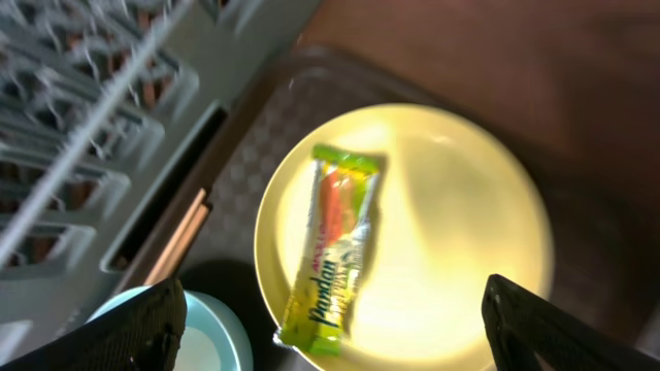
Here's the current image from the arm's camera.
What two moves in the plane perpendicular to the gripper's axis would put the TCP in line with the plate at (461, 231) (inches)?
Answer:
3.6 inches to the right and 2.0 inches down
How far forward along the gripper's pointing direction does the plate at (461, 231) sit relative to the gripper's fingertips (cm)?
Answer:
12.1 centimeters
